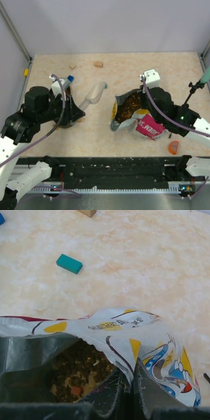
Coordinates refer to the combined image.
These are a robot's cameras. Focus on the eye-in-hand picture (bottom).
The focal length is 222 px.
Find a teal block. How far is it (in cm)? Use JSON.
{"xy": [68, 263], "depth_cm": 47.0}
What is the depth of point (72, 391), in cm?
30.9
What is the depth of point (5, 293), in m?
0.445
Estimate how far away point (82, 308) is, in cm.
45.1
